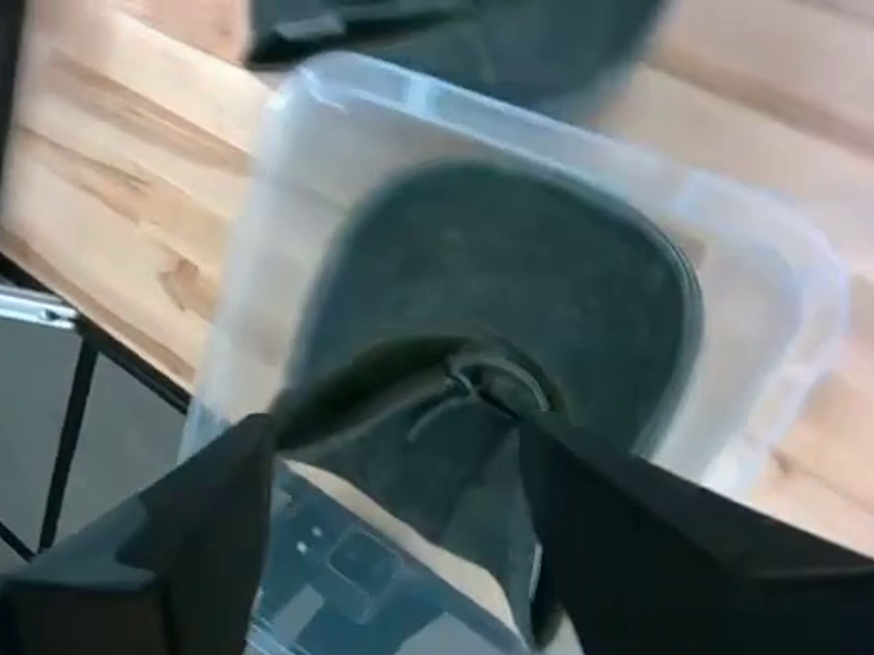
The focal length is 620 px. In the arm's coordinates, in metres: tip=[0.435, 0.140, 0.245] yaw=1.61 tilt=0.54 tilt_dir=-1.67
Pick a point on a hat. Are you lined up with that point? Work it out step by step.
Hat: at (505, 269)
Where the gripper would land: (590, 282)
Error right in the image ~ -0.036 m
Error up in the image ~ 0.001 m
Image right, in the arm's axes = (cos(yaw), sin(yaw)) = (cos(1.61), sin(1.61)) = (-0.039, 0.999)
Image up, in the arm's axes = (-sin(yaw), cos(yaw)) = (-0.999, -0.039)
Move = error right * image right + error up * image up = -0.036 * (-0.039, 0.999) + 0.001 * (-0.999, -0.039) = (0.000, -0.036) m
Target = tip + move = (0.435, 0.140) + (0.000, -0.036) = (0.435, 0.104) m
Length of the move = sqrt(0.000**2 + (-0.036)**2) = 0.036 m
Lined up (within 0.02 m)? 0.036 >= 0.02, so no
